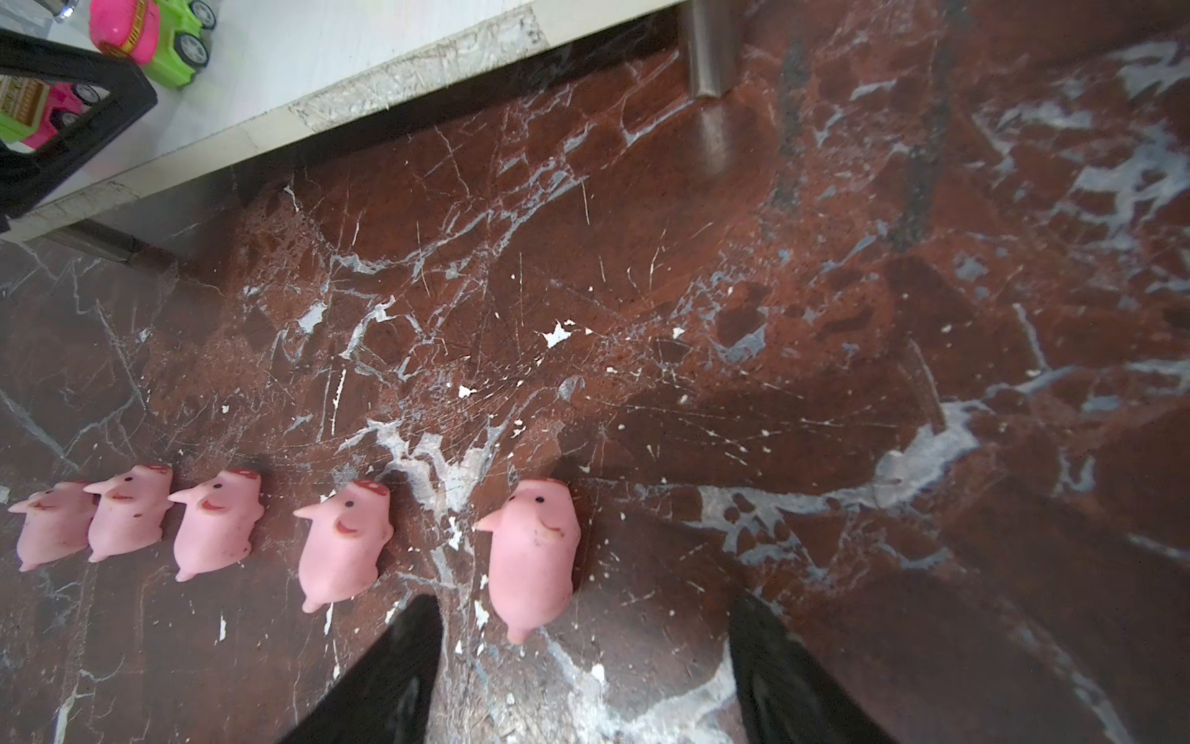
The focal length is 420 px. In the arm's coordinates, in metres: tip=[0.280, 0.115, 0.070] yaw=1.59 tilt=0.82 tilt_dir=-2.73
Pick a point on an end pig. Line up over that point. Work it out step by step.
End pig: pixel (532, 553)
Going straight down, the gripper lands at: (641, 571)
Error right in the image: about -0.031 m
Error up in the image: about 0.007 m
Image right, in the arm's axes = (cos(yaw), sin(yaw)) = (cos(1.59), sin(1.59)) = (-0.019, 1.000)
Image up, in the arm's axes = (-sin(yaw), cos(yaw)) = (-1.000, -0.019)
Move = error right * image right + error up * image up = -0.031 * (-0.019, 1.000) + 0.007 * (-1.000, -0.019) = (-0.006, -0.031) m
New position = tip + move = (0.280, 0.115) + (-0.006, -0.031) = (0.274, 0.084) m
Length of the move = sqrt((-0.006)^2 + (-0.031)^2) = 0.032 m
Already lined up (within 0.02 m)? 0.032 >= 0.02, so no
